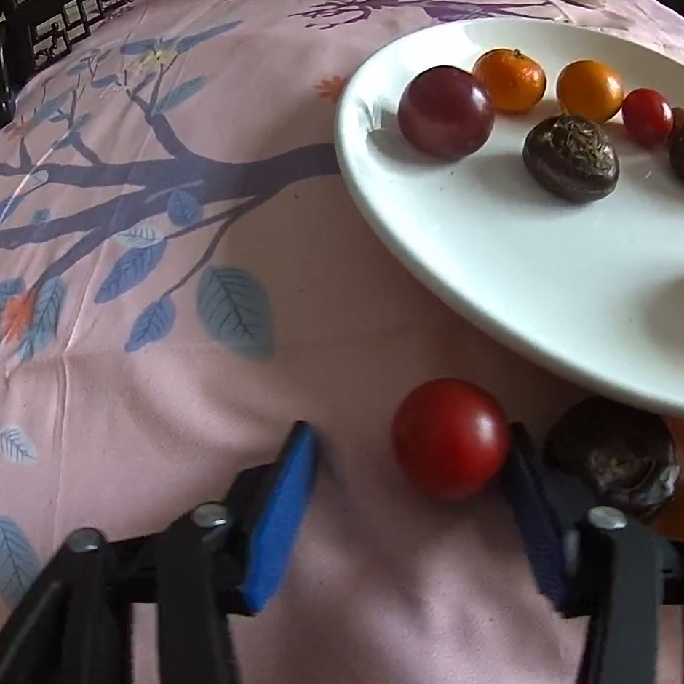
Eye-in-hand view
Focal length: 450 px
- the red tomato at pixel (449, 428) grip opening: 2.8 centimetres.
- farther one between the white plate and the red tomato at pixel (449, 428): The white plate.
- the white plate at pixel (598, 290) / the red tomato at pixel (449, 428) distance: 8.5 centimetres.
